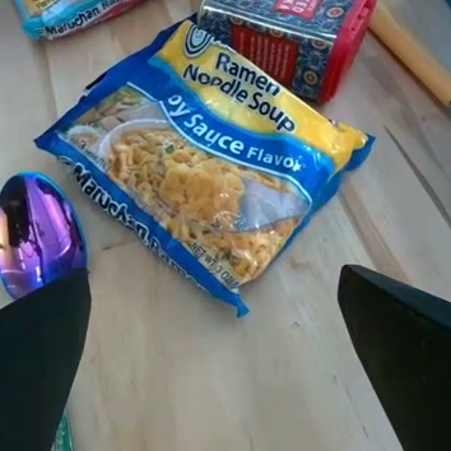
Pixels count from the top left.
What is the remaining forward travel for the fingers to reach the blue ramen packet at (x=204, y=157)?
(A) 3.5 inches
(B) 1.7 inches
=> (A) 3.5 inches
